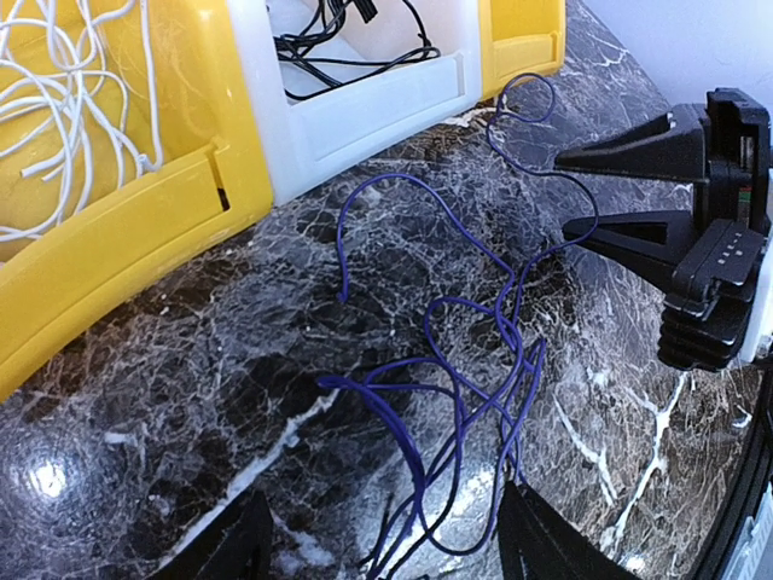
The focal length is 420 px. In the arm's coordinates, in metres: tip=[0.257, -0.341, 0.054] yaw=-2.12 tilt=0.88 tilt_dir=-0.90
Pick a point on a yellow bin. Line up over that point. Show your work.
Yellow bin: at (65, 278)
Spot straight below the gripper: (337, 496)
Error right in the picture ≈ -0.087 m
Error up in the picture ≈ 0.051 m
Picture right, in the arm's axes = (cos(yaw), sin(yaw)) = (cos(-2.12), sin(-2.12)) = (-0.522, -0.853)
Picture up, in the arm's axes = (-sin(yaw), cos(yaw)) = (0.853, -0.522)
Move = error right * picture right + error up * picture up = -0.087 * (-0.522, -0.853) + 0.051 * (0.853, -0.522) = (0.089, 0.048) m
New position = tip + move = (0.257, -0.341) + (0.089, 0.048) = (0.346, -0.293) m
Distance to move = sqrt(0.089^2 + 0.048^2) = 0.101 m
Already lined up (within 0.02 m)? 0.101 >= 0.02, so no
